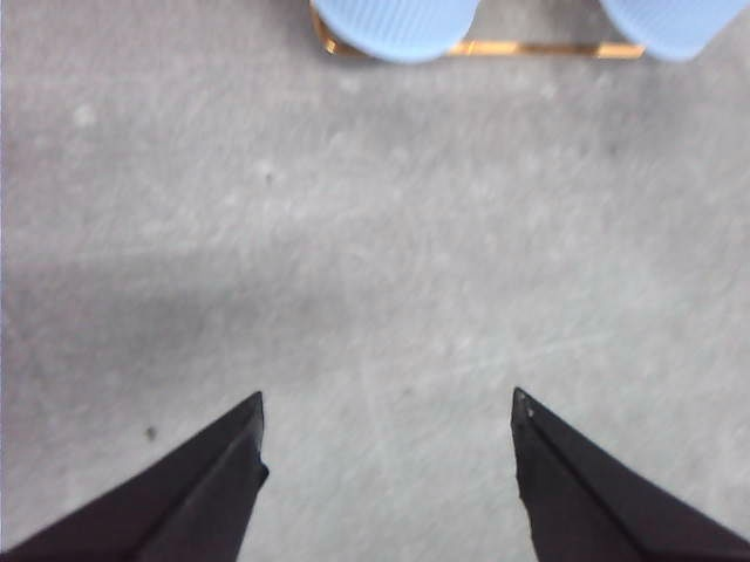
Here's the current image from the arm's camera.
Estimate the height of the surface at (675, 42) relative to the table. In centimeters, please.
5.6 cm

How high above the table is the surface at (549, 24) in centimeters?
0.0 cm

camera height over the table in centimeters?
24.5 cm

